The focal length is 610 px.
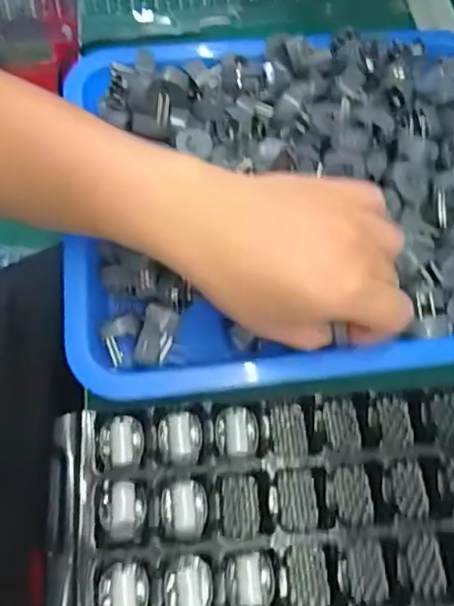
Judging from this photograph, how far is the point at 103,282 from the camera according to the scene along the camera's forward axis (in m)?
0.398

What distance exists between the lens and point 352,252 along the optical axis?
0.304 meters

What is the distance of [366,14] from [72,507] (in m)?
0.441

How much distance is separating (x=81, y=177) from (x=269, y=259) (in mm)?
113

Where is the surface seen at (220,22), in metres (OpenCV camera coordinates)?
(-0.005, -0.244, 0.498)

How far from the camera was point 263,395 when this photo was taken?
36.8 cm

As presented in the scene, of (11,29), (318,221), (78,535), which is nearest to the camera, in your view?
(318,221)

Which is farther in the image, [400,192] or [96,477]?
[400,192]

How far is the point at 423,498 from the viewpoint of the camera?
379 millimetres

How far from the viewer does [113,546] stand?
33.9 centimetres

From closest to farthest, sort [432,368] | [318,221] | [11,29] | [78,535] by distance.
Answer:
[318,221] < [78,535] < [432,368] < [11,29]

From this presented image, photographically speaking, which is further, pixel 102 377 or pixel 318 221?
pixel 102 377

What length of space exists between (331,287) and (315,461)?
0.108m

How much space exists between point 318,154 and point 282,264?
135mm

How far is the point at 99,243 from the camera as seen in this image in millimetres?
399

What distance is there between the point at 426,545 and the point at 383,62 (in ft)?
1.015

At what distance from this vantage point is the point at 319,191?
32.4 cm

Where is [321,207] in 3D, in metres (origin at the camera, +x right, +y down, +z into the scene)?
(0.049, -0.050, 0.311)

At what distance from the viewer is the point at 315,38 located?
0.451m

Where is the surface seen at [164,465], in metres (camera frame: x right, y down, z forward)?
(-0.034, 0.087, 0.354)

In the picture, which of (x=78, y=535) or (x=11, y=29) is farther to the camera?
(x=11, y=29)

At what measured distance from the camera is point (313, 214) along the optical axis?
30.7 cm

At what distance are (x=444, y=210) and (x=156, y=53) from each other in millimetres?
242
